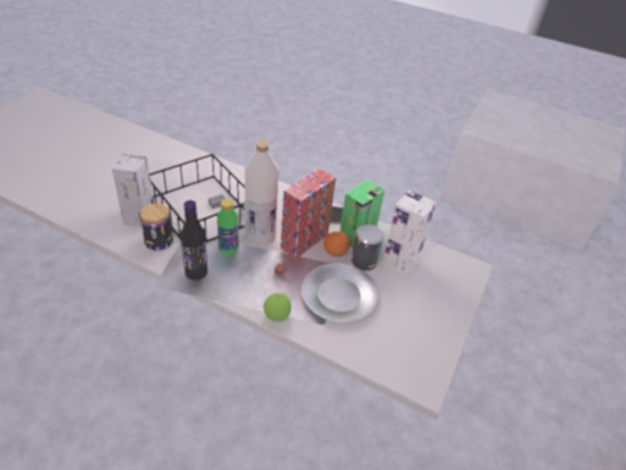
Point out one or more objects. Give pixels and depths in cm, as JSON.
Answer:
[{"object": "box", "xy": [408, 232], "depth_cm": 133.2}, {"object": "plate", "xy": [339, 292], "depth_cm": 135.8}, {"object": "bottle", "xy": [193, 243], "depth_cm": 126.6}]

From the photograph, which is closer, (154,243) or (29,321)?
(154,243)

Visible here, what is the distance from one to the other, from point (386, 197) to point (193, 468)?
1684mm

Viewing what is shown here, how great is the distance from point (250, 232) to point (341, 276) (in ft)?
0.902

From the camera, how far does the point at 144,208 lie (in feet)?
4.509

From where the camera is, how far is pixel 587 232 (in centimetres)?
259.4

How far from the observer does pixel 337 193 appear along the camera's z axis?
2862 mm

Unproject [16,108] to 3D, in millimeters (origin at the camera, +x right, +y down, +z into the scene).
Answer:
(-1068, -457, 1881)

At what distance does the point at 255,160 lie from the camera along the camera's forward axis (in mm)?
1298

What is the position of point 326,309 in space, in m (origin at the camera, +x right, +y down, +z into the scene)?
(0.034, 0.184, 1.309)

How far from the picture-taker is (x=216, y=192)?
1623mm

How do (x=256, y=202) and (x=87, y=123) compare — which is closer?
(x=256, y=202)

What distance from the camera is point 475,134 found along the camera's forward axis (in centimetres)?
258.9

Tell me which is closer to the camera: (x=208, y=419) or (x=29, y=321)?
(x=208, y=419)

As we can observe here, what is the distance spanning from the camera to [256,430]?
185.3cm

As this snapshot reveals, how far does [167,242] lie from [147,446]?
796mm

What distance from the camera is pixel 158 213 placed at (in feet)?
4.478

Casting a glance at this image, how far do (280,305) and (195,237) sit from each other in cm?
26.0
